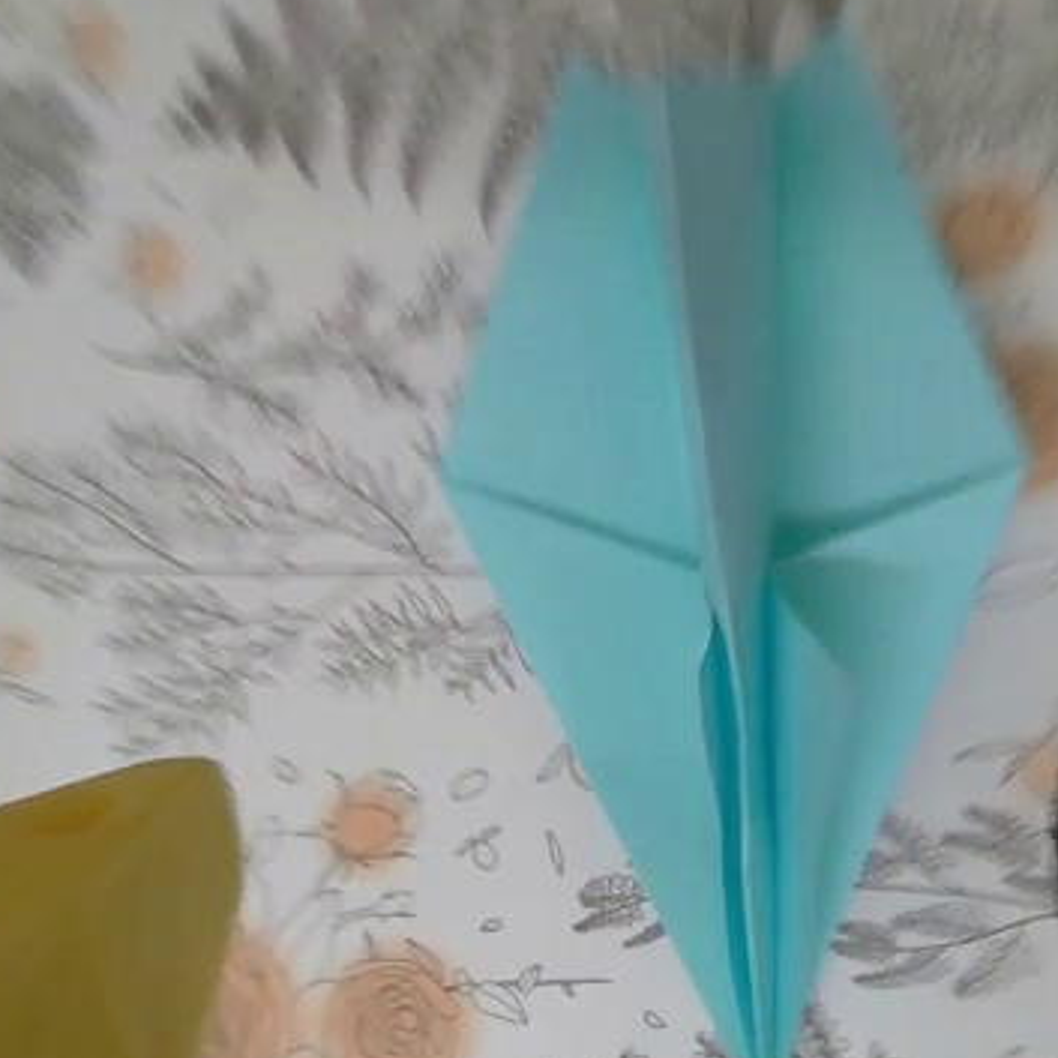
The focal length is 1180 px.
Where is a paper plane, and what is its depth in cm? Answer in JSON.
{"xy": [738, 511], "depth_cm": 22.0}
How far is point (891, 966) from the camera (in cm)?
21.9
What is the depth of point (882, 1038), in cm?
21.8
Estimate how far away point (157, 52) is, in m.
0.275
